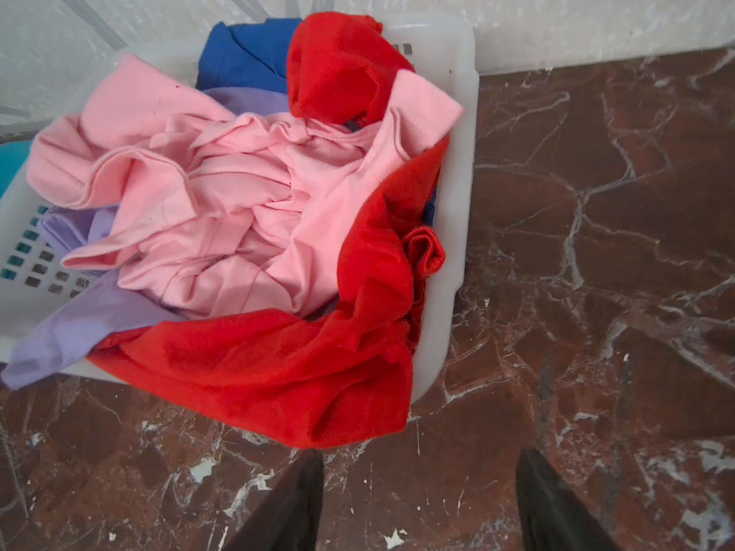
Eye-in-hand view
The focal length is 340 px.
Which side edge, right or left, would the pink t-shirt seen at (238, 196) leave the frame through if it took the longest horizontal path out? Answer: right
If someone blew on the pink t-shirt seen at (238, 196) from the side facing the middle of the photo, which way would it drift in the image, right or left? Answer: left
